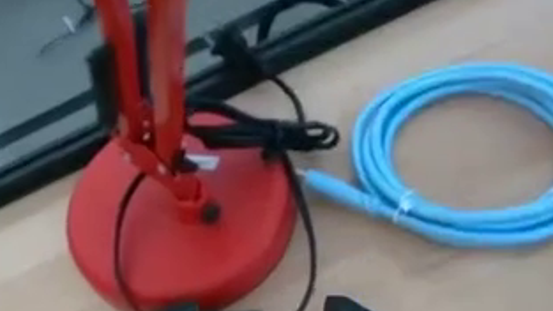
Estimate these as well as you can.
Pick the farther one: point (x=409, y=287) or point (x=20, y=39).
Point (x=20, y=39)
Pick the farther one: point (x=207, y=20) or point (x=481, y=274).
Point (x=207, y=20)
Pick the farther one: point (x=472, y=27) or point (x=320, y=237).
Point (x=472, y=27)
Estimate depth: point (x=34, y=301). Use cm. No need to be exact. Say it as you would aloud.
Thirty-five centimetres
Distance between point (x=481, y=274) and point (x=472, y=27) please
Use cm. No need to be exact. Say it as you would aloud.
Twenty centimetres
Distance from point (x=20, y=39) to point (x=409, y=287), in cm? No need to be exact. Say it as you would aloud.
Two hundred fourteen centimetres
